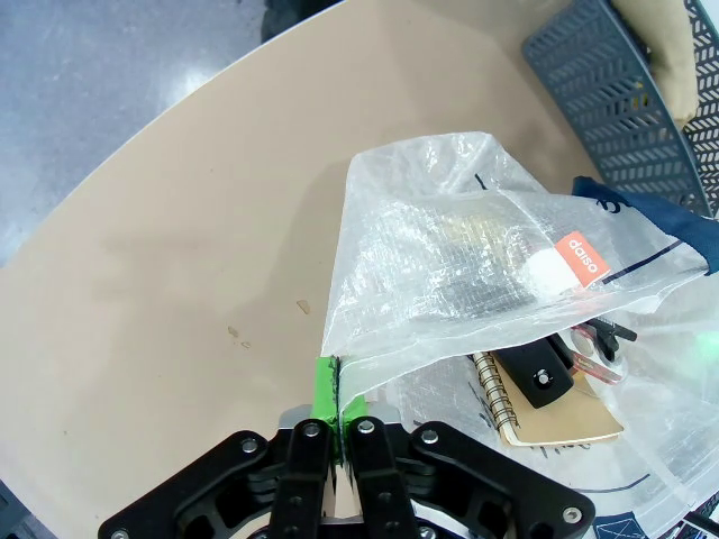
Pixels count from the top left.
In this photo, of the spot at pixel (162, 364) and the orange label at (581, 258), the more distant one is the spot at pixel (162, 364).
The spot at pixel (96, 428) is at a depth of twenty-eight centimetres.
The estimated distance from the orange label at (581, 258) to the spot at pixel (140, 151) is thirty-two centimetres.
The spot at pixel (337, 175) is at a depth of thirty-two centimetres.
